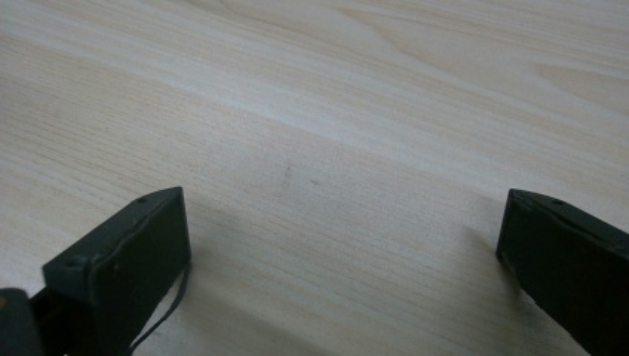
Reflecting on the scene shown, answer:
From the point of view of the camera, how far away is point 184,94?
5.02 inches

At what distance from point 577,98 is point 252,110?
127mm

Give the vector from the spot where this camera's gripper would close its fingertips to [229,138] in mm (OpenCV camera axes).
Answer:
(-40, -21, 6)

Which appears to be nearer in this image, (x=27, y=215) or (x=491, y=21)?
(x=27, y=215)

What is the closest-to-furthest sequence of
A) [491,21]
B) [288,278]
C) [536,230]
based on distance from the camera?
[536,230], [288,278], [491,21]

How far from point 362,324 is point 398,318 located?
0.41 inches

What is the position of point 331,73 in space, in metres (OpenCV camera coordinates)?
(0.007, -0.043, 0.132)

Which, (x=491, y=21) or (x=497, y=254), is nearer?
(x=497, y=254)

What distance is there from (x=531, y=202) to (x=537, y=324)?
0.040 metres

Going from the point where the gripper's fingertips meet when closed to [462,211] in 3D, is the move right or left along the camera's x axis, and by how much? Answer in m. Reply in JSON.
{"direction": "right", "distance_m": 0.040}

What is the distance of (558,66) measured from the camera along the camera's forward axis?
133 millimetres

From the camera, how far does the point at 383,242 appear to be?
0.101 m

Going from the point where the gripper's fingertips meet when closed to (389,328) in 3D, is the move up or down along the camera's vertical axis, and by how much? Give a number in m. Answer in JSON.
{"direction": "down", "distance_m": 0.036}

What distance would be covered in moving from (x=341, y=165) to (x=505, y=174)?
2.23 inches

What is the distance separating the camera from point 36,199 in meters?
0.107

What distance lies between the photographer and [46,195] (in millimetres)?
108

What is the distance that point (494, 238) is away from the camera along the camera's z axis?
0.101m

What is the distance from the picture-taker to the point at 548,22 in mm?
145

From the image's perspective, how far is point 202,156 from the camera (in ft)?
0.376

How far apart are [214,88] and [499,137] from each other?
0.110m

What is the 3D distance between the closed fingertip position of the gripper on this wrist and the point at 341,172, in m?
0.008

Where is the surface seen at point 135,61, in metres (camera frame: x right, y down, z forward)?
(-0.075, -0.049, 0.135)

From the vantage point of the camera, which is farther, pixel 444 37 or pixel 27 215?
pixel 444 37

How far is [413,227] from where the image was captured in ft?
0.338

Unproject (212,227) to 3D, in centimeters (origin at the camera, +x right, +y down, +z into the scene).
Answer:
(-3.2, 1.6, 10.3)

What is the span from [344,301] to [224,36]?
0.394ft

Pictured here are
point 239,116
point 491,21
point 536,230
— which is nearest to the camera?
point 536,230
